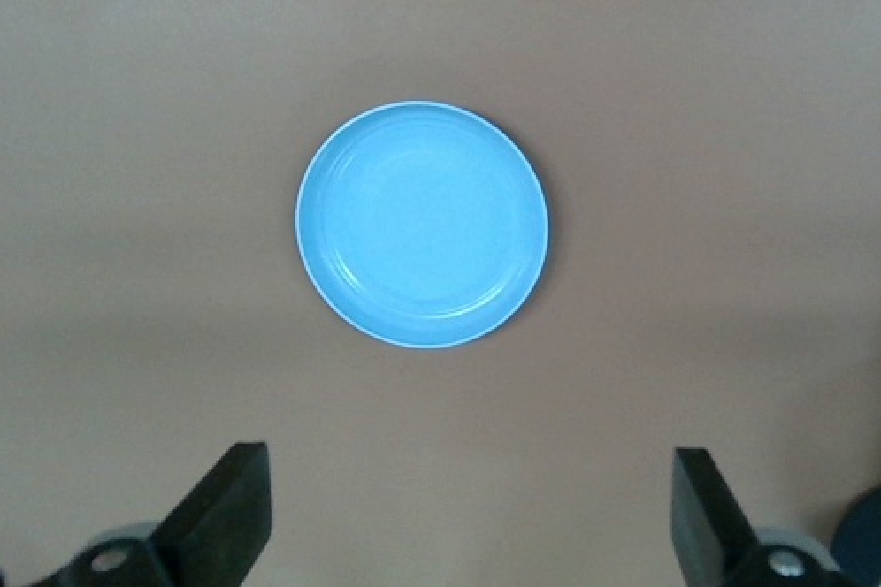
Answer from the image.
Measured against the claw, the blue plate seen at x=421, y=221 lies left.
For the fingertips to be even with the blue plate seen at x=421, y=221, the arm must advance 40 cm.
